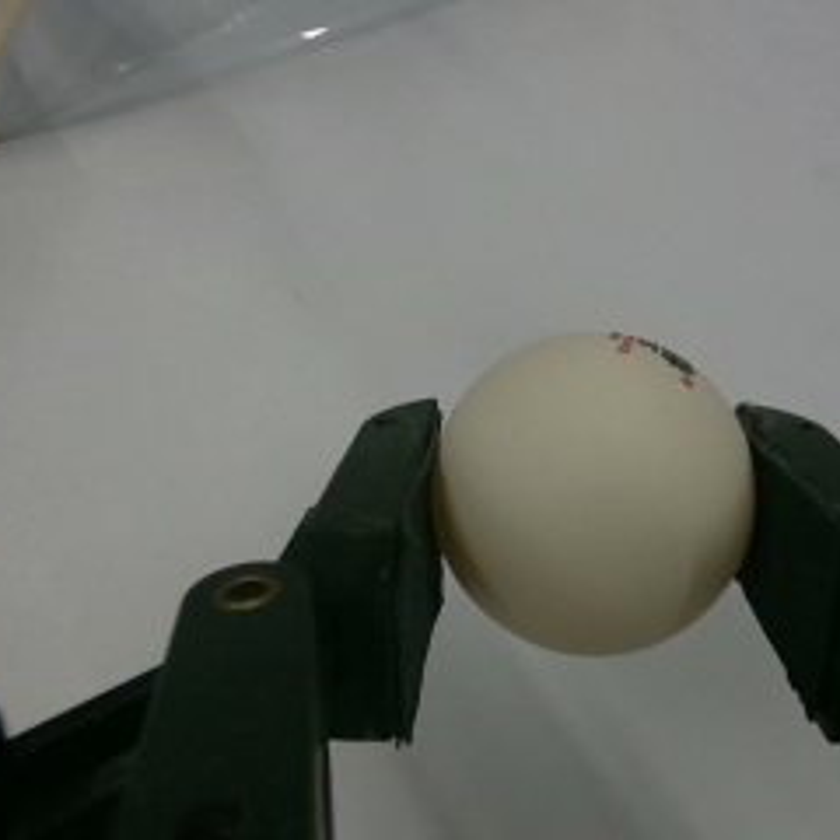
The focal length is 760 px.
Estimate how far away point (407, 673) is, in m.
0.07
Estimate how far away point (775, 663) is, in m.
0.15
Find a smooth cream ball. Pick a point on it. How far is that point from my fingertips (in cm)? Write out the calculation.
Where the fingertips would meet: at (584, 463), depth ≈ 11.2 cm
Smooth cream ball: at (593, 491), depth ≈ 7.3 cm
Ahead = object depth - fingertip depth = 7.3 - 11.2 = -3.9 cm
Right of the fingertips ≈ -0.2 cm
Down from the fingertips ≈ 0.0 cm
Straight-line distance = √(ahead² + right² + down²) = √((-3.9)² + (-0.2)² + 0.0²) = 3.9 cm
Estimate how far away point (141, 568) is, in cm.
15.5
